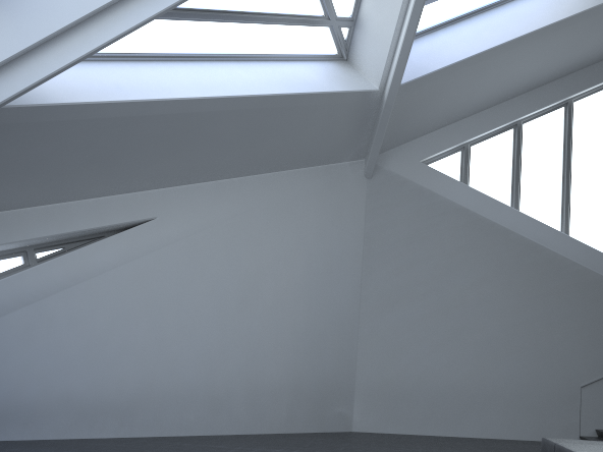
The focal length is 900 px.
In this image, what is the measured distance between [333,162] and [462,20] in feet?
13.8

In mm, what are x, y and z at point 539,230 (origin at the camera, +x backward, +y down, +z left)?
(-20611, 105, -5482)

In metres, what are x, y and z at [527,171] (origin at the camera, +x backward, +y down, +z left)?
(-21.43, -1.30, -5.39)

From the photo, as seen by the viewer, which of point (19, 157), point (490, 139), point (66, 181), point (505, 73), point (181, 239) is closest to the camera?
point (19, 157)

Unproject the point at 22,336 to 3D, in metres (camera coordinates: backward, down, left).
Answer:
(-13.18, 1.60, 4.02)

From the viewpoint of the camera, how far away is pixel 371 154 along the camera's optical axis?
1954 cm

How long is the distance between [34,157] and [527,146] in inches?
494

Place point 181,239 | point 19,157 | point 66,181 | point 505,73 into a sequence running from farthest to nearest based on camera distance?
1. point 505,73
2. point 181,239
3. point 66,181
4. point 19,157

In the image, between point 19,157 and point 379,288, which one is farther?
point 379,288

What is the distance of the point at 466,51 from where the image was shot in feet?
62.7

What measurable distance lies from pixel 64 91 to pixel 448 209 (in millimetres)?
10058

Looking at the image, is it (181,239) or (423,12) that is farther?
(423,12)

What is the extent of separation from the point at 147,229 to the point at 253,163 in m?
2.81

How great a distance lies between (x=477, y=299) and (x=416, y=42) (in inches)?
230

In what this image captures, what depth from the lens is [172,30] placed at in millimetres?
14806

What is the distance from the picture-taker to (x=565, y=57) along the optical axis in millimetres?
20670

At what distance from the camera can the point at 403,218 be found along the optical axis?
20166 millimetres

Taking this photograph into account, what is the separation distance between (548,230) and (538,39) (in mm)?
4334

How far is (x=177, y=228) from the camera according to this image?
15708 millimetres

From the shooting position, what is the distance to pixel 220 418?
16210 mm

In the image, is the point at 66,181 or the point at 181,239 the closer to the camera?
the point at 66,181

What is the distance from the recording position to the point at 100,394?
14.2m

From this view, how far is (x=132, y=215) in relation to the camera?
15.1 m
